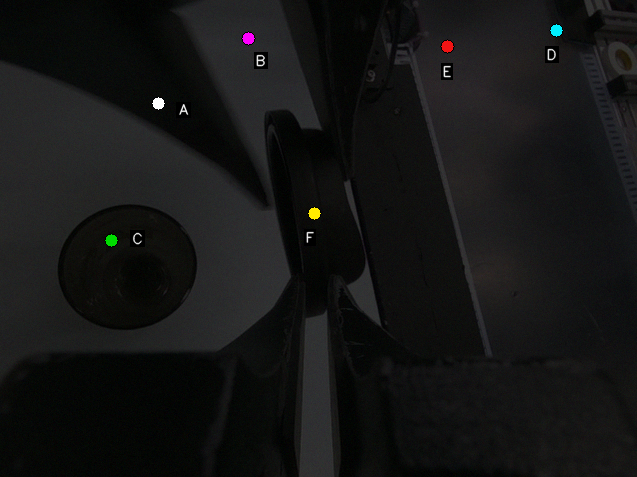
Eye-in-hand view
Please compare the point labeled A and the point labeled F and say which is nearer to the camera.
Of the point labeled A and the point labeled F, the shallower in depth is the point labeled A.
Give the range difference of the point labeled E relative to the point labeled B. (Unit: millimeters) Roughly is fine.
With the point labeled B set to zero depth, the point labeled E sits at 98 millimetres.
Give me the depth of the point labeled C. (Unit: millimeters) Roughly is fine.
The point labeled C lies at roughly 321 millimetres from the camera.
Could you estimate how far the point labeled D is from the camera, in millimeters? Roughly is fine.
In this image, the depth of the point labeled D is roughly 634 millimetres.
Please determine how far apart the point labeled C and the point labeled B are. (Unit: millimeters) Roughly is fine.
The 3D distance between the point labeled C and the point labeled B comes to 282 millimetres.
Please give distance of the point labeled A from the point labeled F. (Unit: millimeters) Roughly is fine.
The vector from the point labeled A to the point labeled F has a length of 59 millimetres.
